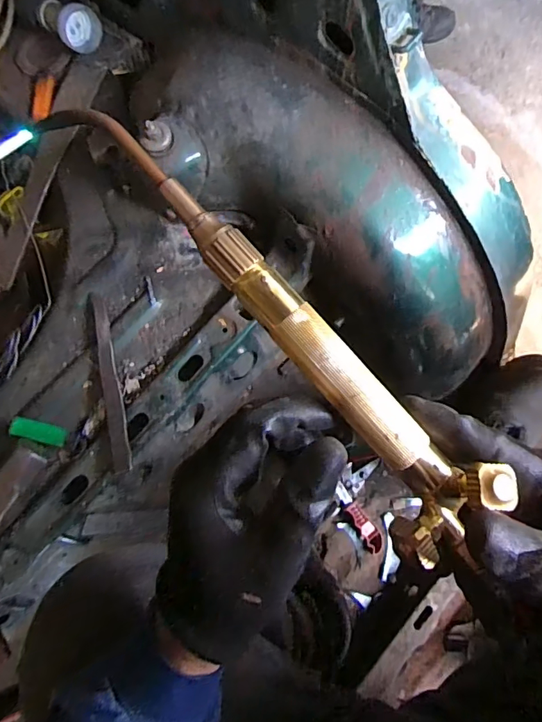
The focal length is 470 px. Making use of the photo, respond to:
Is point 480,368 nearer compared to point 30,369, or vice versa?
point 30,369

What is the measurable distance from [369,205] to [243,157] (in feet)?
0.50

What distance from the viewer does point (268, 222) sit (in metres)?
0.58

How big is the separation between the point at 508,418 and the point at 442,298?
0.28 m

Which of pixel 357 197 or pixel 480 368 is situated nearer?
pixel 357 197

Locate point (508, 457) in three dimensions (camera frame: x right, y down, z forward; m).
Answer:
(0.124, 0.050, 0.243)

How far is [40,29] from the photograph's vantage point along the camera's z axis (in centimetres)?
70.9

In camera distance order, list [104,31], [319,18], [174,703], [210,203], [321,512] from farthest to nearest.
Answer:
[104,31]
[210,203]
[319,18]
[174,703]
[321,512]

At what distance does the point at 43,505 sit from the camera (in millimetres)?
611

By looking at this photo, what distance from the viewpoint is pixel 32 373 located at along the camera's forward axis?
64.8cm

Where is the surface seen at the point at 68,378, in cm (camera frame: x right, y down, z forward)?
(-26.4, 2.1, 63.8)

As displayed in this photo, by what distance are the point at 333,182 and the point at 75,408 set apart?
42.9cm

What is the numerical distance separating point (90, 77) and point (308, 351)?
0.67 m

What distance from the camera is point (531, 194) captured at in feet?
4.46

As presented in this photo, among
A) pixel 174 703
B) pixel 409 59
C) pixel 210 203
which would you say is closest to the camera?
pixel 174 703

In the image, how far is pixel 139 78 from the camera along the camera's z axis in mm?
706

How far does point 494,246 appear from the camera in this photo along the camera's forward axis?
0.56 m

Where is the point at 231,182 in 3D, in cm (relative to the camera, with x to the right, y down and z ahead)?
(-4.6, -21.2, 55.3)

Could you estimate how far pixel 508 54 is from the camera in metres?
1.49

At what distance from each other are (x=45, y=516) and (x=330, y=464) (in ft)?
1.67

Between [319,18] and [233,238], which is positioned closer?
[233,238]

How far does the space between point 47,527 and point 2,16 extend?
2.362ft

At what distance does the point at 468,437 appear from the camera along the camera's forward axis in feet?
0.81
